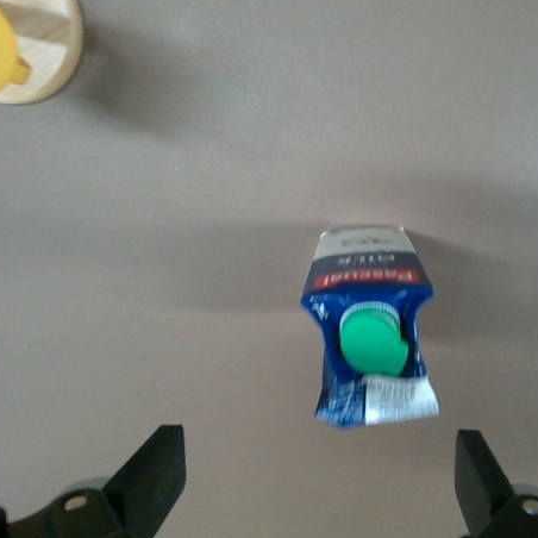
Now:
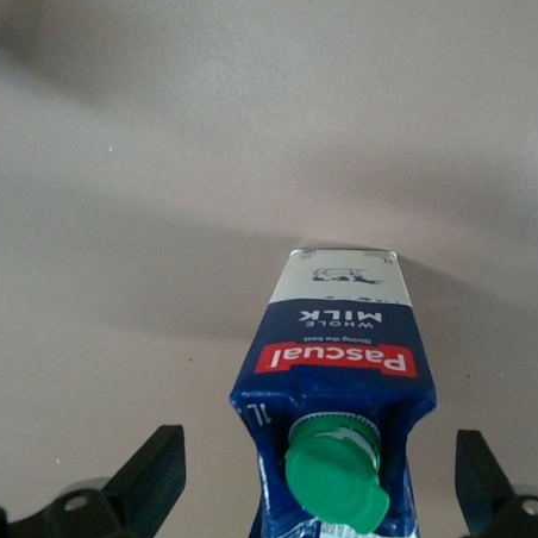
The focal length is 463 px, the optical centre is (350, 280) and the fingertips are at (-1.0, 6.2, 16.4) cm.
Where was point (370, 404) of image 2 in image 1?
[388, 296]
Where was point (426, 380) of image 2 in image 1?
[426, 284]
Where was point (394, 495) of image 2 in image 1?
[411, 350]
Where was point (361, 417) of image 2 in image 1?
[386, 303]
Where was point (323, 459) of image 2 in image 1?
[362, 328]
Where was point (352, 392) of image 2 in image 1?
[377, 290]
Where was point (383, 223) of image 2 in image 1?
[392, 206]
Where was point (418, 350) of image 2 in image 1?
[420, 270]
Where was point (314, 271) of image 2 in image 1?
[342, 240]
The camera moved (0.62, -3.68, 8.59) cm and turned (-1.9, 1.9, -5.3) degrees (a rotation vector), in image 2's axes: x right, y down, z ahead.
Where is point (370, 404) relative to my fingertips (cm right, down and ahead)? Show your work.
In image 1: (388, 296)
Lens distortion: small
Without the rotation = (388, 296) rotated by (1.9, -1.9, 5.3) degrees = (372, 283)
Disparity in y = 283 - 404 = -121 px
Pixels from centre = 283 - 280 = 3 px
Depth = (focal length × move down - pixels from centre × move ahead) / disparity = (463 × (-3.68) - 3 × 8.59) / (-121) = (-1703.84 - 25.77) / (-121) = -1729.61 / (-121) = 14.3 cm
Right of the camera = (x - centre x) × depth / focal length = (370 - 350) × 14.3 / 463 = 0.6 cm
Down from the camera = (y - centre y) × depth / focal length = (404 - 280) × 14.3 / 463 = 3.8 cm
Offset = (right, down, depth) - fingertips = (0.6, 3.8, 14.3) - (-1.0, 6.2, 16.4) = (1.6, -2.4, -2.1) cm
Between the fingers? no
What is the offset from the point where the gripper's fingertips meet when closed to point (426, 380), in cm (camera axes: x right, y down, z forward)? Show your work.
In image 1: (426, 284)
Lens distortion: small
Without the rotation = (426, 284) rotated by (1.9, -1.9, 5.3) degrees = (410, 275)
Disparity in y = 275 - 380 = -105 px
Pixels from centre = 275 - 280 = -5 px
Depth = (focal length × move down - pixels from centre × move ahead) / disparity = (463 × (-3.68) - (-5) × 8.59) / (-105) = (-1703.84 - (-42.95)) / (-105) = -1660.89 / (-105) = 15.8 cm
Right of the camera = (x - centre x) × depth / focal length = (426 - 350) × 15.8 / 463 = 2.6 cm
Down from the camera = (y - centre y) × depth / focal length = (380 - 280) × 15.8 / 463 = 3.4 cm
Offset = (right, down, depth) - fingertips = (2.6, 3.4, 15.8) - (-1.0, 6.2, 16.4) = (3.6, -2.8, -0.6) cm
Between the fingers? no
